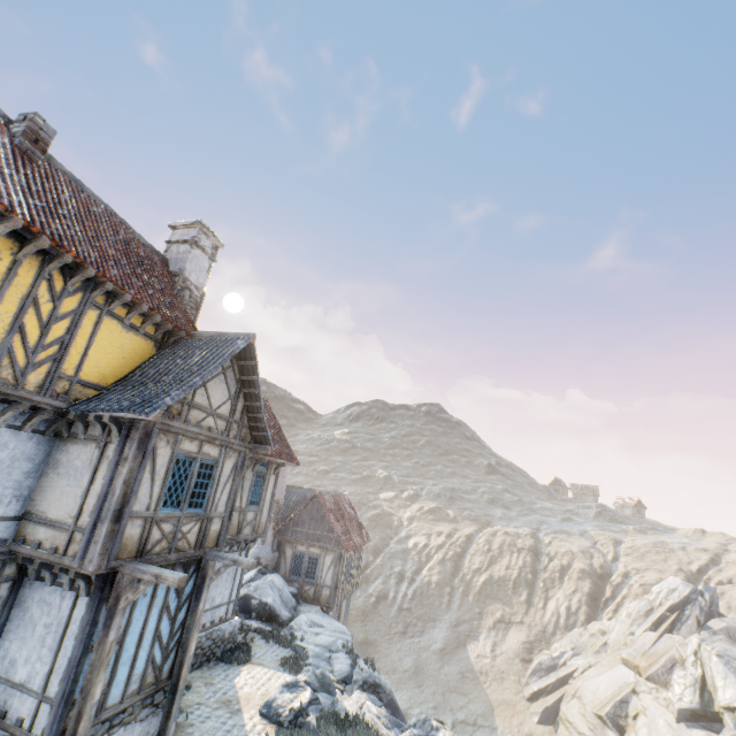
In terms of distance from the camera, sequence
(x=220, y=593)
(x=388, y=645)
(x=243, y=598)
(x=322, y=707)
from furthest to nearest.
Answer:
1. (x=388, y=645)
2. (x=243, y=598)
3. (x=220, y=593)
4. (x=322, y=707)

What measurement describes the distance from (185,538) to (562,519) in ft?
259

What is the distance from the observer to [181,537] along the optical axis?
9.19 meters

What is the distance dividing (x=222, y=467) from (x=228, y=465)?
30 centimetres

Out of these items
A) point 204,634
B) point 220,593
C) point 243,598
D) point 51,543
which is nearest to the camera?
point 51,543

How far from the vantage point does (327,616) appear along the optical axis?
1891cm

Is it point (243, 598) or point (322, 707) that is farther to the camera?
point (243, 598)

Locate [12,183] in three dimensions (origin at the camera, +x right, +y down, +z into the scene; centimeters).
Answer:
(-696, -361, 719)

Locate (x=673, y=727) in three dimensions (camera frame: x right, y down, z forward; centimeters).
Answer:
(1834, 2159, 2211)

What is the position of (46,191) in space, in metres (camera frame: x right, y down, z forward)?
(-7.18, -3.94, 8.22)

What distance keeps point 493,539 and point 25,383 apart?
59.5 meters

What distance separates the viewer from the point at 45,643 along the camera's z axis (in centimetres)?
740

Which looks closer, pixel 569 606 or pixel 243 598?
pixel 243 598

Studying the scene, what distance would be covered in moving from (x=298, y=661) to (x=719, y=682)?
85.3 ft

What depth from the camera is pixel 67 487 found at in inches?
312

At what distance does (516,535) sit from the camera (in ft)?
183

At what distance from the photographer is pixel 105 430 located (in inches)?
322

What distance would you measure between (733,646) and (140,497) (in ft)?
119

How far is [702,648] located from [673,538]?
45552 mm

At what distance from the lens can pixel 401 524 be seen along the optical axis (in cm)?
6159

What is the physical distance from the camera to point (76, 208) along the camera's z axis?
356 inches

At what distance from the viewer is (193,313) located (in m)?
13.5
